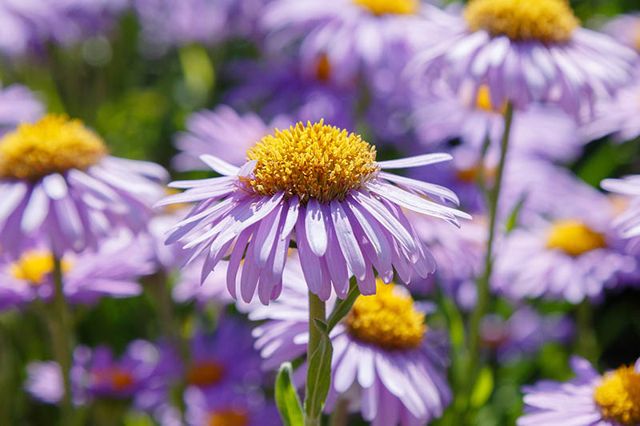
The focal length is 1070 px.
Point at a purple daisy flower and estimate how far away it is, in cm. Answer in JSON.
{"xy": [310, 210], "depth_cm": 14.1}
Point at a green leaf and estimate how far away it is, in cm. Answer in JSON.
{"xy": [318, 372], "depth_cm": 14.1}
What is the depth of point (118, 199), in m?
0.186
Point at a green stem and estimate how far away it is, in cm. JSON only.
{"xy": [489, 253], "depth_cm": 19.3}
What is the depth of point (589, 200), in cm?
24.6
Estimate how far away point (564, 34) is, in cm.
20.0
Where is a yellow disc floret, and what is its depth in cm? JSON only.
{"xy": [311, 162], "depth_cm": 14.6}
